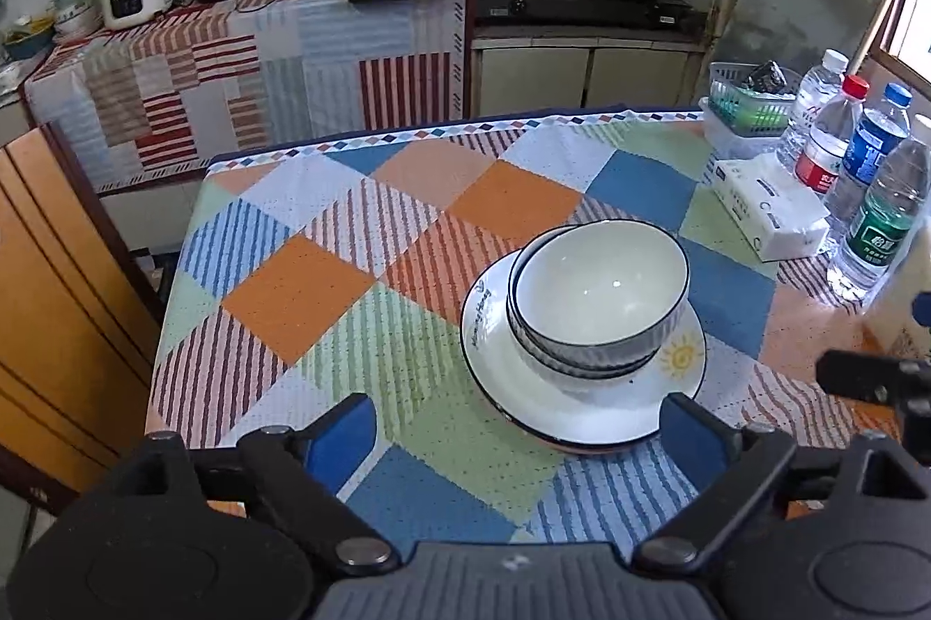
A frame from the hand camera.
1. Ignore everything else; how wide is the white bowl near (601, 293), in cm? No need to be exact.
approx. 11 centimeters
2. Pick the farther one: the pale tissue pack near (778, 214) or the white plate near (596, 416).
the pale tissue pack
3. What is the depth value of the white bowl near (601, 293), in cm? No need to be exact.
approx. 34 centimeters
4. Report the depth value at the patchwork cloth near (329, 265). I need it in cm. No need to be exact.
approx. 52 centimeters
